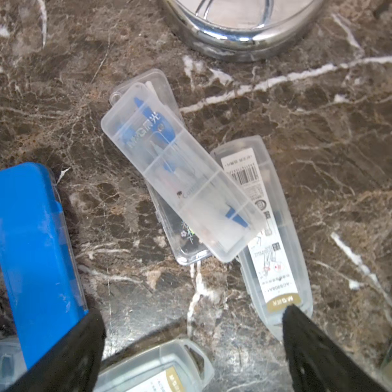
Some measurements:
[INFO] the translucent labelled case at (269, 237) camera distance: 6.3 inches
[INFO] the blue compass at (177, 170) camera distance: 5.7 inches
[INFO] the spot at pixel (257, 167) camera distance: 6.2 inches
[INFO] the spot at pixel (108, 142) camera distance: 7.1 inches
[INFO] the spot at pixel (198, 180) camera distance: 5.6 inches
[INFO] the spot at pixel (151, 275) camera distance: 7.1 inches
